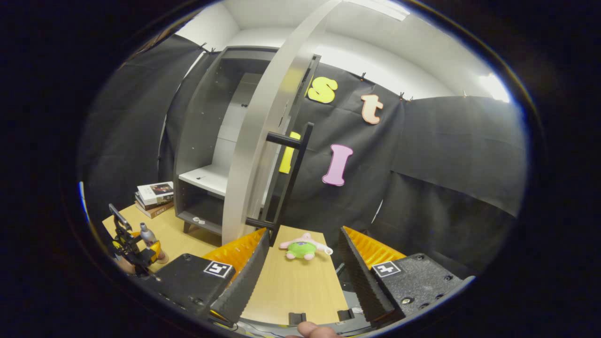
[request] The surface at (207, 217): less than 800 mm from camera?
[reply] Yes
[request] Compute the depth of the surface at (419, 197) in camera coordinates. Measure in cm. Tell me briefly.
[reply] The surface at (419, 197) appears at a camera distance of 63.6 cm.
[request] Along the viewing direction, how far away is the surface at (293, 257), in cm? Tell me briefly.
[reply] Seen from the camera, the surface at (293, 257) lies at a depth of 60.5 cm.
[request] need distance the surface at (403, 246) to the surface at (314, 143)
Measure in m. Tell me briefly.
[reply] The surface at (403, 246) and the surface at (314, 143) are 0.891 m apart.
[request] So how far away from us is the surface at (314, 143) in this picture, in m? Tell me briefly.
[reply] From where the picture was taken, the surface at (314, 143) is about 0.902 m away.
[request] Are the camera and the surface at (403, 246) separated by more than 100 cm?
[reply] No
